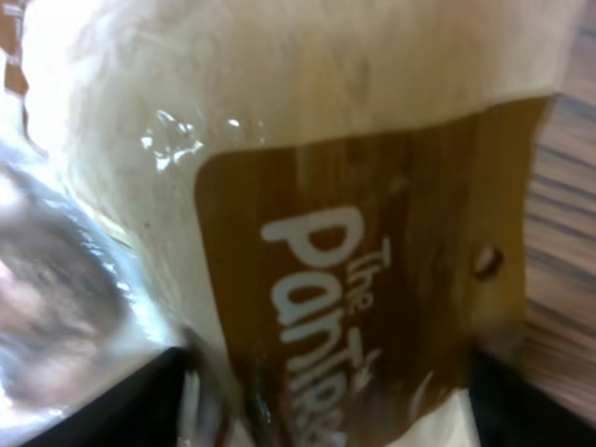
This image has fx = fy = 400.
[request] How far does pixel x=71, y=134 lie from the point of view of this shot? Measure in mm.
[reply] 88
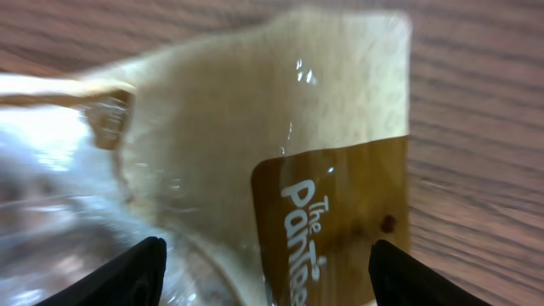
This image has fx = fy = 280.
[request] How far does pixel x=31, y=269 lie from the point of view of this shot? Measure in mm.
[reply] 119
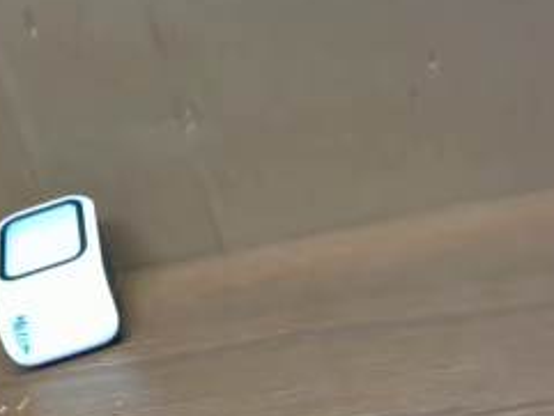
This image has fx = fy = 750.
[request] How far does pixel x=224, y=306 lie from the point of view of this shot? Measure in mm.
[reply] 554
